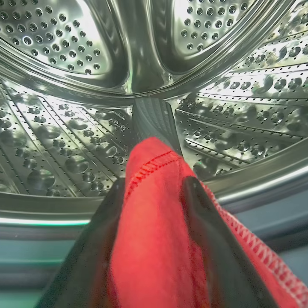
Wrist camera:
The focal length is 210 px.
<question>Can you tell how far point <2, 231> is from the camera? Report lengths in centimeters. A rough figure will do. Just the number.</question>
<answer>9</answer>
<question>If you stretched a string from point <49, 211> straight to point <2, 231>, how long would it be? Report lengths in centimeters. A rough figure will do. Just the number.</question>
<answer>2</answer>
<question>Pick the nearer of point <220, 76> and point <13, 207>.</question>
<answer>point <13, 207></answer>
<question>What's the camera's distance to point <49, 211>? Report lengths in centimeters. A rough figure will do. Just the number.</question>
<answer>11</answer>
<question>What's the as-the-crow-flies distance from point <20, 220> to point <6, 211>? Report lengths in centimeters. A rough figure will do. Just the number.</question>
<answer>1</answer>
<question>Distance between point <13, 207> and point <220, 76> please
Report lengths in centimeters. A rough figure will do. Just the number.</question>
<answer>31</answer>
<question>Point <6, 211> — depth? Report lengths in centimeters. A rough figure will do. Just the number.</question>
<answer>10</answer>
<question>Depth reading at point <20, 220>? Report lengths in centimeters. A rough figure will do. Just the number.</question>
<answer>10</answer>
